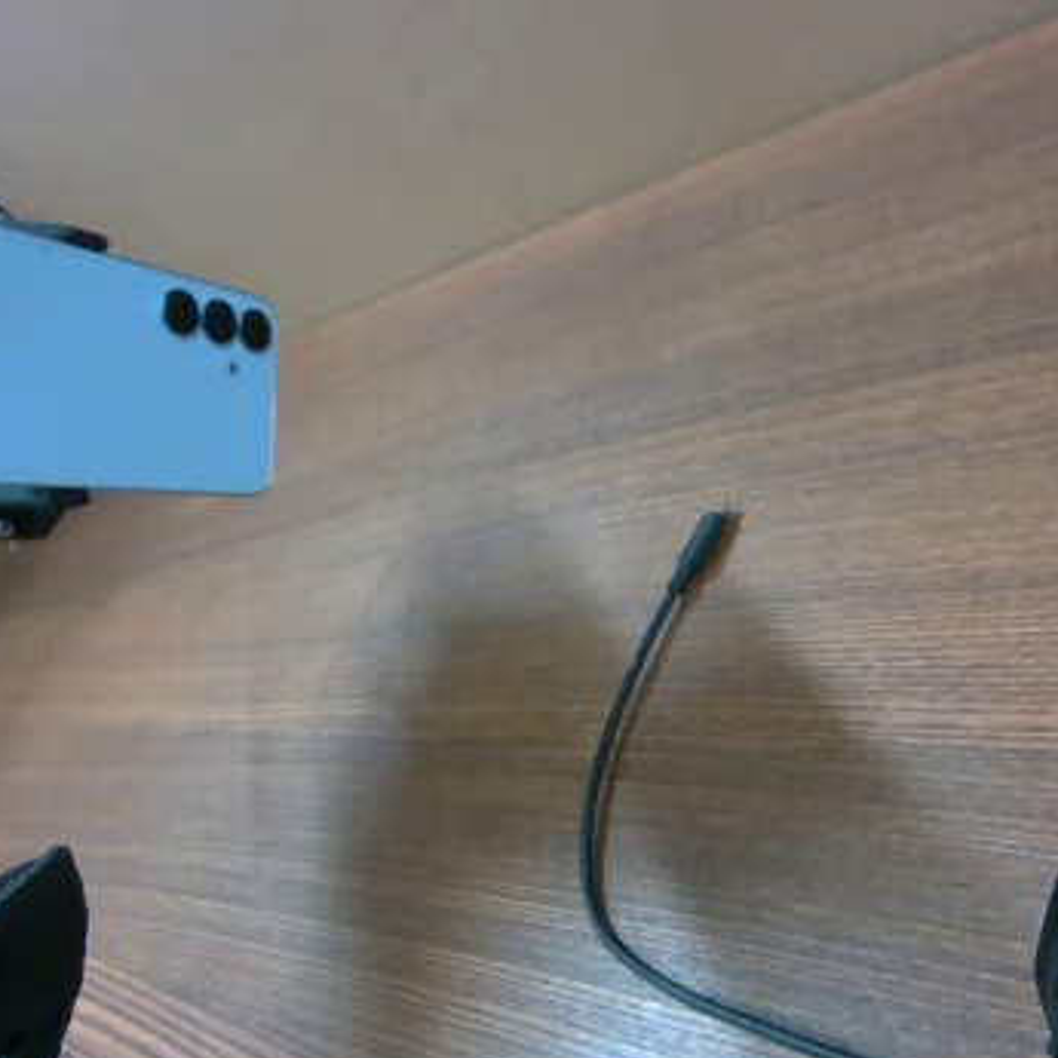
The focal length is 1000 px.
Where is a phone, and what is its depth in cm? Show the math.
Pixel: (26, 363)
Endpoints: (31, 487), (40, 239)
Span in pixels = sqrt((40 - 31)**2 + (487 - 239)**2) = 248 px
Real span ~ 6.8 cm
Distance = focal length * real span / span in pixels = 1000 * 6.8 / 248 = 27.4 cm
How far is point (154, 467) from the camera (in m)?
0.302
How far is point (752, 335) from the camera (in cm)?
44.1
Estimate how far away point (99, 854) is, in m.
0.493
